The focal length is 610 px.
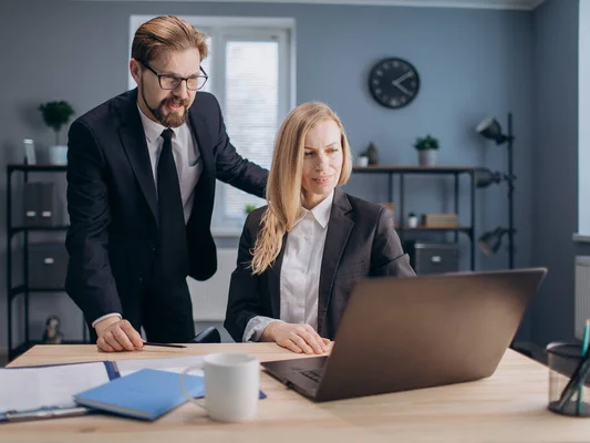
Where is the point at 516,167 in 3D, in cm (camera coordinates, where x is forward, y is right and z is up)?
(439, 159, 39)

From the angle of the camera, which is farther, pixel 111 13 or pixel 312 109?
pixel 111 13

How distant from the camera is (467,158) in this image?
4344mm

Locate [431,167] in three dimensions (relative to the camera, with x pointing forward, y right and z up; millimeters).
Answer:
(3968, 886, 350)

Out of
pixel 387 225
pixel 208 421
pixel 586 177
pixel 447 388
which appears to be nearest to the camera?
pixel 208 421

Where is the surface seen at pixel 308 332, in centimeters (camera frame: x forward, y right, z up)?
(124, 3, -23)

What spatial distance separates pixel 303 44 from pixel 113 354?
134 inches

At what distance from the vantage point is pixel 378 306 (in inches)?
31.4

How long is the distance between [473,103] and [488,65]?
0.96ft

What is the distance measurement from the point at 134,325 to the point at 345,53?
9.82 ft

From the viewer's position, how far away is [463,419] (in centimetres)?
84

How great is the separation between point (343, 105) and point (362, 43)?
46 centimetres

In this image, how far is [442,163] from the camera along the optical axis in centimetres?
431

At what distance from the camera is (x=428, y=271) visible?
13.1 feet

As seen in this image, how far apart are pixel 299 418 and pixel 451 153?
3745 mm

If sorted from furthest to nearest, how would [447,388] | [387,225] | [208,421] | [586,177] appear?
[586,177]
[387,225]
[447,388]
[208,421]

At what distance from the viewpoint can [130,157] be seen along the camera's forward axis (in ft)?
5.59

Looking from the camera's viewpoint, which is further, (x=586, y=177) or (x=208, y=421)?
(x=586, y=177)

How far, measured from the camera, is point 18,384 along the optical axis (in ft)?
3.05

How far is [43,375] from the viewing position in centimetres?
98

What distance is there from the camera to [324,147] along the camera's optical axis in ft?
5.16

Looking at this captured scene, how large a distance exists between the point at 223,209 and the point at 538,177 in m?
2.25

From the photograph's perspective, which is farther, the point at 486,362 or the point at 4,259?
the point at 4,259
